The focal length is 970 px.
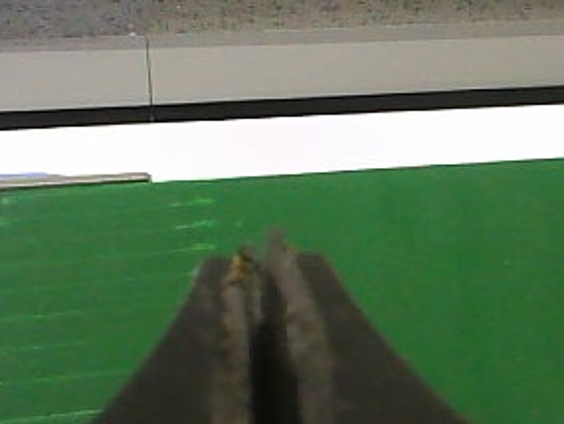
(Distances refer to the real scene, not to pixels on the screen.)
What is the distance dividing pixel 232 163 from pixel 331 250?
0.192 m

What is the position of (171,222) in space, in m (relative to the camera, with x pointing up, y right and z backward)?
(-0.004, -0.040, -0.353)

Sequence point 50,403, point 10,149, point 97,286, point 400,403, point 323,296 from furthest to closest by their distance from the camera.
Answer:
point 10,149 > point 97,286 > point 50,403 > point 323,296 > point 400,403

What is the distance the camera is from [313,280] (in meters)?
0.112

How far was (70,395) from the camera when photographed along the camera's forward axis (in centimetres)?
28.0

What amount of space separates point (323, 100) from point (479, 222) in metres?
0.240

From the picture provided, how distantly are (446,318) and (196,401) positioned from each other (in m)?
0.230

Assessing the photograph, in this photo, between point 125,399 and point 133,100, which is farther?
point 133,100

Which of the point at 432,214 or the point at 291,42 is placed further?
the point at 291,42

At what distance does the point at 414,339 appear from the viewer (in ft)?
0.985

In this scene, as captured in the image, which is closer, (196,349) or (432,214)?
(196,349)

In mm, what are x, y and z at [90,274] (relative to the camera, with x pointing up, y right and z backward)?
(-21, -64, -328)

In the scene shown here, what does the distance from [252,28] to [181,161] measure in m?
0.087

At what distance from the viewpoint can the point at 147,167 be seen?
1.705ft

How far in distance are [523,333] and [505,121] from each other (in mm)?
275

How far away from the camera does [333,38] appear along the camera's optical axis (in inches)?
21.77

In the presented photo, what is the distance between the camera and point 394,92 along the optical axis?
1.895 feet

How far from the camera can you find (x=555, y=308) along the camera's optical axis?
0.312 m

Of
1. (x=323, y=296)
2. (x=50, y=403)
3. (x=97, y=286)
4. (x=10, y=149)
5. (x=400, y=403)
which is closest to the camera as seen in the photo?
(x=400, y=403)

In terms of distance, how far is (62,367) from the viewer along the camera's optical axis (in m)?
0.290

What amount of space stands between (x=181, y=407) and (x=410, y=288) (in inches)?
9.49

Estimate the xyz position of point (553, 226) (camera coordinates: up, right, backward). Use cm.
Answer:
(-0.5, 9.6, -35.0)

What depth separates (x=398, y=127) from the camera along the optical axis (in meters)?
0.553
